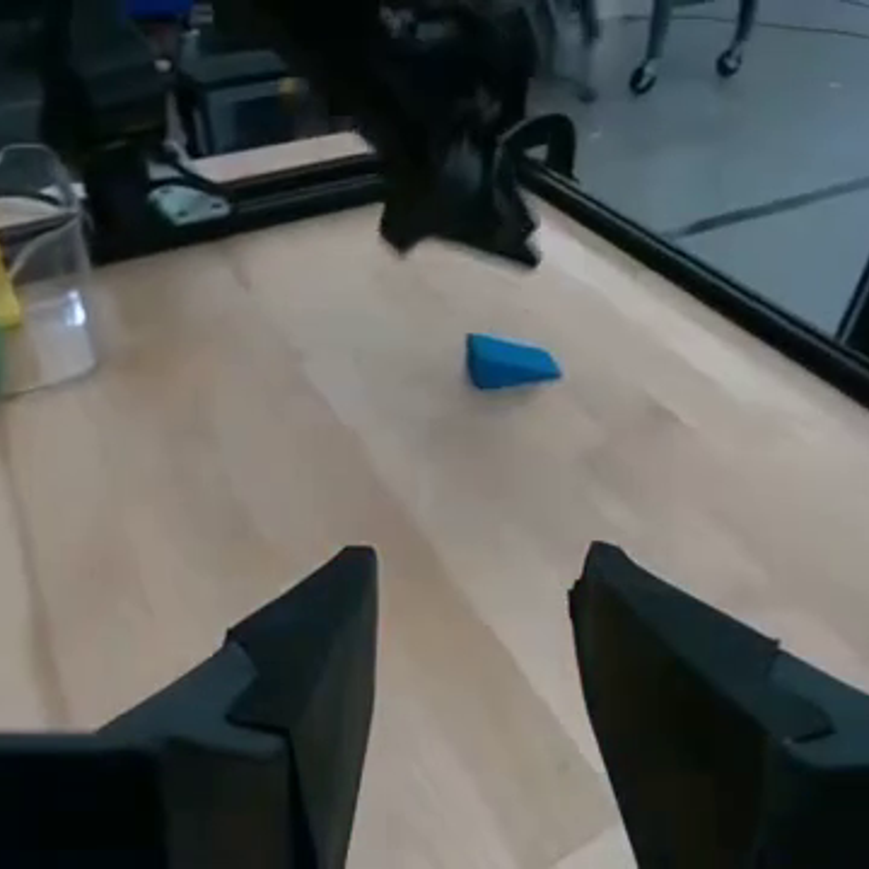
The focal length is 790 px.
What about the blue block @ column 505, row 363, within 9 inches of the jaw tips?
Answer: No.
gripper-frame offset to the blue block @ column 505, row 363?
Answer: 1.9 inches right, 3.1 inches down and 15.6 inches forward.
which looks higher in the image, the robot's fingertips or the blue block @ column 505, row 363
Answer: The blue block @ column 505, row 363.
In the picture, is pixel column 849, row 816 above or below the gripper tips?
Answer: Below.
